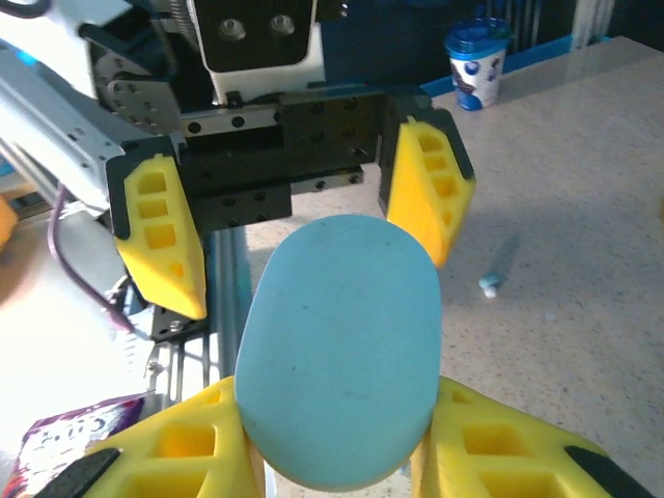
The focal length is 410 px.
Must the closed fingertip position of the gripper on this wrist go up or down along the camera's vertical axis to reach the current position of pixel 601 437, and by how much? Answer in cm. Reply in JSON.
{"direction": "down", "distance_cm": 10.5}

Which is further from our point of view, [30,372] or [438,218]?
[30,372]

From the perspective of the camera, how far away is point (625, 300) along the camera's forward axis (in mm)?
374

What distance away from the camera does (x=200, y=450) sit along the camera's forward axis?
2.86 inches

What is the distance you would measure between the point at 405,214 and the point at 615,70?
26.04 inches

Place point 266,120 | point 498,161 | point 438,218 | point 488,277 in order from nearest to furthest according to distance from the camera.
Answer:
point 438,218
point 266,120
point 488,277
point 498,161

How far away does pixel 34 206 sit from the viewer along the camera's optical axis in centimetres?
75.5

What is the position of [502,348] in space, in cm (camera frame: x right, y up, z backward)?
(15.5, -8.7, -37.1)

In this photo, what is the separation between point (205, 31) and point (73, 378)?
47.3cm

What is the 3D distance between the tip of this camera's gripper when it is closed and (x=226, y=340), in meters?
0.38

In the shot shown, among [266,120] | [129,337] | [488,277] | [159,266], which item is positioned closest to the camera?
[159,266]

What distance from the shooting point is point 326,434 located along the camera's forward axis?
7.4 cm

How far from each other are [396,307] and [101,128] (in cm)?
40.7

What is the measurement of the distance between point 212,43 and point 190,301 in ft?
0.30

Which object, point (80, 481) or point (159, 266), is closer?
point (80, 481)

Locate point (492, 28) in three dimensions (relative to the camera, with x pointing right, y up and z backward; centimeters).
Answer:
(23.6, 33.5, -59.9)

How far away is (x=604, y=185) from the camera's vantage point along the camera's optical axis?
47.7 cm

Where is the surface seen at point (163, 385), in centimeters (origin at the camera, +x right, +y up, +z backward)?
(-18.0, -14.0, -42.8)

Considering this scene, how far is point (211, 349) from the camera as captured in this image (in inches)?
17.59

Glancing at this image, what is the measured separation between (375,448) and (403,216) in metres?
0.13

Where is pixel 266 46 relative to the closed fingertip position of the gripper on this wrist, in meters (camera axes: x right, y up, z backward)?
(-0.027, 0.112, -0.058)

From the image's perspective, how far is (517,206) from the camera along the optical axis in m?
0.48

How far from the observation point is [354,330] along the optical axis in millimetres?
81

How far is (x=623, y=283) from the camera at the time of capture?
386 mm

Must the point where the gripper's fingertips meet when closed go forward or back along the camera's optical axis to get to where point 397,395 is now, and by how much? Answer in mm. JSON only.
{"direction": "back", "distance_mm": 17}

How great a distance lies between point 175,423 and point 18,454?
1.432 ft
